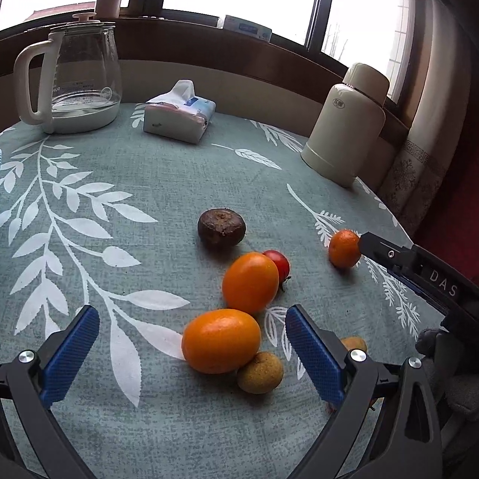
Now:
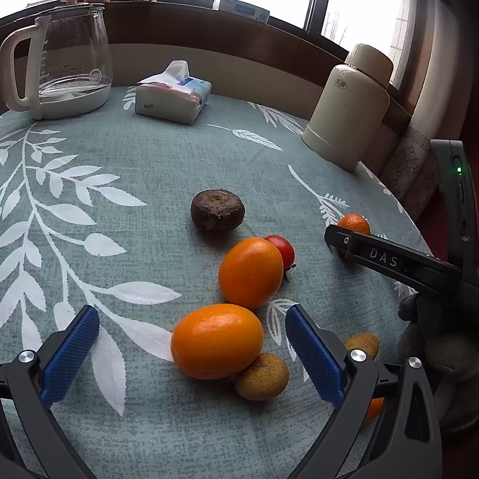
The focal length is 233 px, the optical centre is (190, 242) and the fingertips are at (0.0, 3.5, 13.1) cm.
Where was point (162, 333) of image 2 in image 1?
[173, 334]
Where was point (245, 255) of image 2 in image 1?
[246, 267]
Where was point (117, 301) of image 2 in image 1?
[133, 306]
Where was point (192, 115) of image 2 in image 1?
[198, 135]
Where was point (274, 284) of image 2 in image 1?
[270, 293]
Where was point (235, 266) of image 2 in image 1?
[237, 277]
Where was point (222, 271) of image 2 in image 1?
[225, 281]
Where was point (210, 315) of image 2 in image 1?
[216, 318]
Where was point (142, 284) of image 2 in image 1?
[155, 292]
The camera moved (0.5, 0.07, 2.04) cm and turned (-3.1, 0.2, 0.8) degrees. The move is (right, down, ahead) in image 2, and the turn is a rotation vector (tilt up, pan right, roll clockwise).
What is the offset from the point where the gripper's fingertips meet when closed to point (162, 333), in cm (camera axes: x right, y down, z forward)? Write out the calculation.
Match in image 1: (173, 334)
Lens distortion: too large to triangulate
Depth by eye ≈ 12.0 cm
Right of the camera ≈ -1.5 cm
Down from the camera ≈ 4.9 cm
From the fingertips = (right, down, depth) - fingertips = (-1.5, 4.9, 12.0) - (0.0, 3.5, 13.1) = (-1.5, 1.4, -1.1) cm
If I closed now, would that point be between the fingertips? maybe
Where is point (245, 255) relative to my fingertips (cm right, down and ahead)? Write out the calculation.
Match in image 1: (246, 267)
Lens distortion: small
With the camera's turn undone = (246, 267) rotated by (3.1, -0.2, -0.8) degrees = (245, 254)
Shift in y = 254 - 255 = -1 px, too small to triangulate
Depth by eye ≈ 12.4 cm
Right of the camera = (x - centre x) * depth / focal length = (245 - 190) * 12.4 / 233 = 2.9 cm
Down from the camera = (y - centre y) * depth / focal length = (255 - 242) * 12.4 / 233 = 0.7 cm
From the fingertips = (right, down, depth) - fingertips = (2.9, 0.7, 12.4) - (0.0, 3.5, 13.1) = (2.9, -2.8, -0.7) cm
If I closed now, would that point be between the fingertips? no
